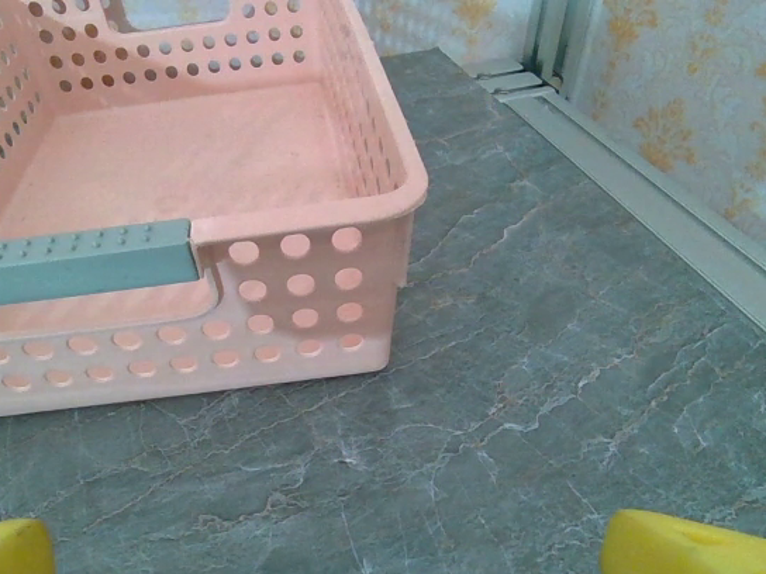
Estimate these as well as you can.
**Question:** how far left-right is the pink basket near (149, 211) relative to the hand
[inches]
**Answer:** left 3.6 in

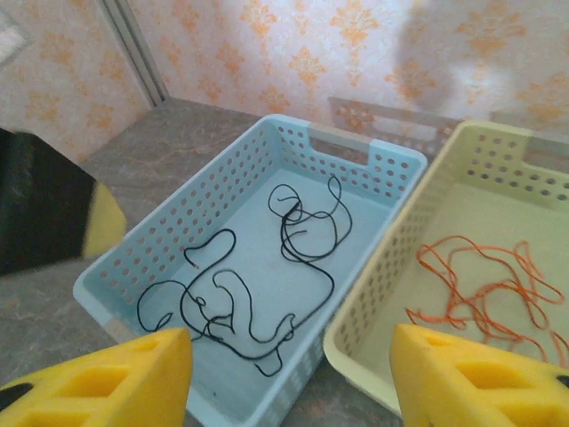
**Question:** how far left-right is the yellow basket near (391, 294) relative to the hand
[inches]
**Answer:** right 3.8 in

